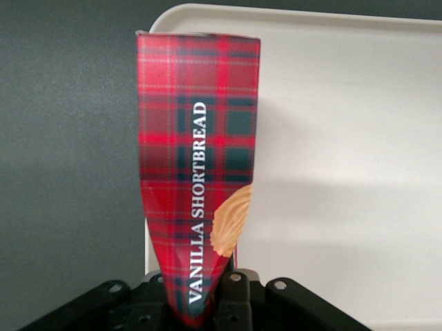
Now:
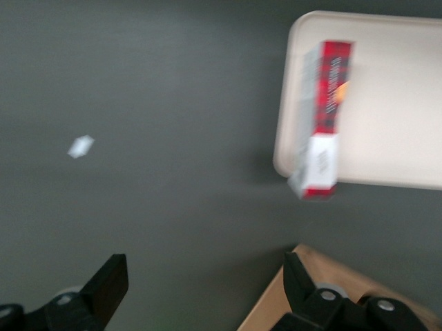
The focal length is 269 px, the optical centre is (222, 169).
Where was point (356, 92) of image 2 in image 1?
[299, 159]
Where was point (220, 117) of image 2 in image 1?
[21, 228]
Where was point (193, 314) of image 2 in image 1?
out of view
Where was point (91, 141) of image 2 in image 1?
out of view
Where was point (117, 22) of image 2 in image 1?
out of view
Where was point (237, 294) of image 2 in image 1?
out of view
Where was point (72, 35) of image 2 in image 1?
out of view
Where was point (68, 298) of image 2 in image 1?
on the gripper
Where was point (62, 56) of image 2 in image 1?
out of view
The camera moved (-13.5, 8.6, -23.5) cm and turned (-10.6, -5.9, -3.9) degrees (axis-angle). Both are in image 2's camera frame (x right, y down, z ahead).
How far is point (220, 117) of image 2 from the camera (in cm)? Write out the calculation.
Same point in image 1: (21, 228)
Lens distortion: small
With the camera's turn undone = (21, 228) rotated by (10.6, 5.9, 3.9) degrees = (63, 163)
Disparity in x = 63 - 220 = -157 px
Pixels from centre = 63 - 222 = -159 px
Depth = (focal length · move right - pixels from centre · move ahead) / disparity = (269 · (-13.5) - (-159) · (-23.5)) / (-157) = (-3631.5 - 3736.5) / (-157) = -7368 / (-157) = 46.9 cm
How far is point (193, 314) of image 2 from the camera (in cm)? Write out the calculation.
Same point in image 1: out of view, so can't triangulate
Depth ≈ 58.1 cm
